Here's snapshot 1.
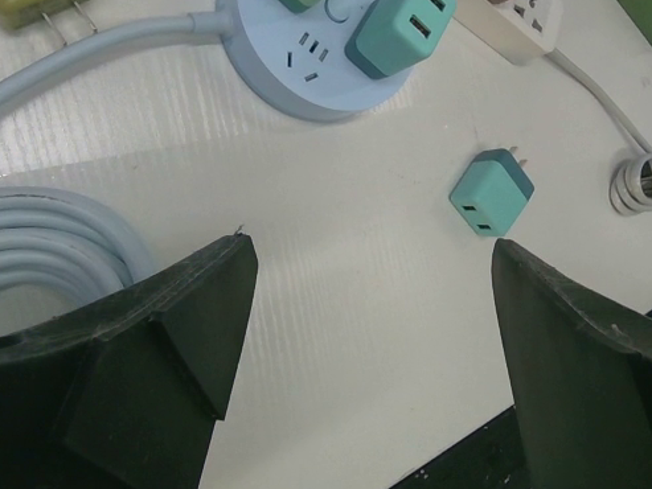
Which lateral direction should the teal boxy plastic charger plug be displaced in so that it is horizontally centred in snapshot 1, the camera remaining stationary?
Left

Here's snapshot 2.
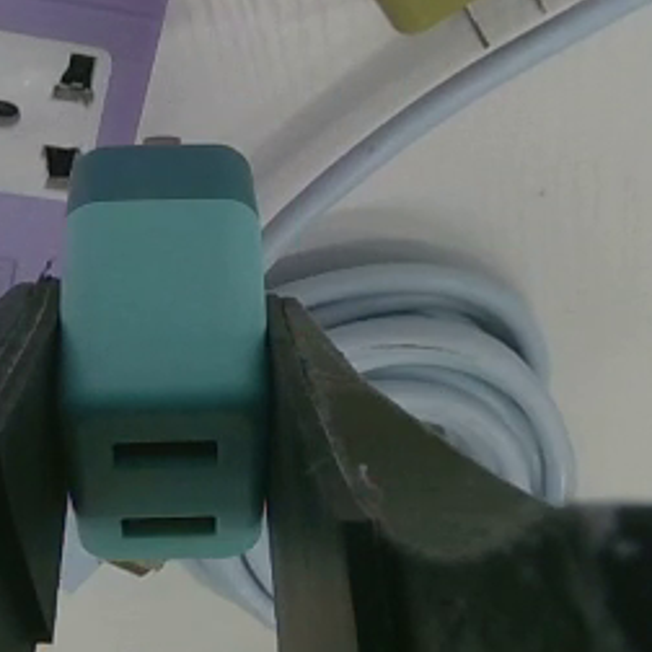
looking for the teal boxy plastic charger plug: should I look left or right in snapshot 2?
Left

